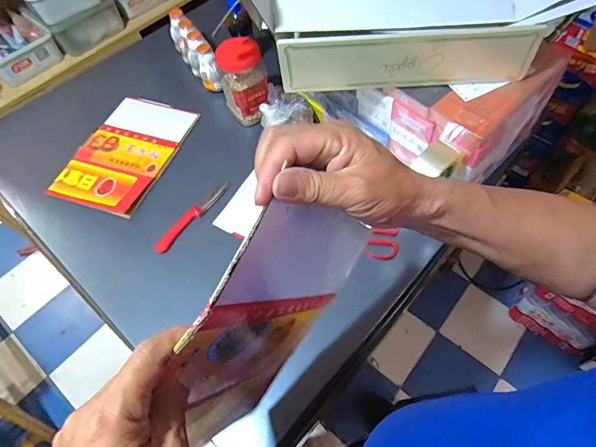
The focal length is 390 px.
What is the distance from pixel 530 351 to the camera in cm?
130.7

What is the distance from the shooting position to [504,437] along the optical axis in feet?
0.85

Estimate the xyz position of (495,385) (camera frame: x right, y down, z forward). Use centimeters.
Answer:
(67.9, 55.3, 129.4)

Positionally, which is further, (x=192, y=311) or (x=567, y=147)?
(x=567, y=147)

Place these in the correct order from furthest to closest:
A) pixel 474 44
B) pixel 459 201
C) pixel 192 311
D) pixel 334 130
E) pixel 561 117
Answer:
pixel 561 117, pixel 192 311, pixel 474 44, pixel 459 201, pixel 334 130

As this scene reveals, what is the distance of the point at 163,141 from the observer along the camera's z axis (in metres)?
0.94

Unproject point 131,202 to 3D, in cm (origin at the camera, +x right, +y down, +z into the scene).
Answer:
(-34.0, -4.4, 83.5)

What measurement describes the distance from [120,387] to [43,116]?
3.394 feet

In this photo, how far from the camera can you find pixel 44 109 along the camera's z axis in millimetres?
1042

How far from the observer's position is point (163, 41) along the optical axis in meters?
1.14

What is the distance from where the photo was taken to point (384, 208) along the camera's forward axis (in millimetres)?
256

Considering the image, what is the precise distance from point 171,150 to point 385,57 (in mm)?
530

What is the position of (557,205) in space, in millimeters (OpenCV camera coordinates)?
(226, -16, 325)

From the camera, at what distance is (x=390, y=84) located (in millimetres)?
669

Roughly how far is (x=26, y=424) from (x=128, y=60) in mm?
1114

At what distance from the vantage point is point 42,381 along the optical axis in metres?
1.41

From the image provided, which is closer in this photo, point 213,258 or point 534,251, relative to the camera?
point 534,251

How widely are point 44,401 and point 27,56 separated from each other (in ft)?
3.79

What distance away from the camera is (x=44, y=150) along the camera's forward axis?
0.98m

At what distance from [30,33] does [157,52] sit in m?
0.58

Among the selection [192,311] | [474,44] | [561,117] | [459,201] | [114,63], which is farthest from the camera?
[561,117]

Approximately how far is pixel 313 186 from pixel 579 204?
9.66 inches

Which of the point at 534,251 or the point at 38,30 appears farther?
the point at 38,30
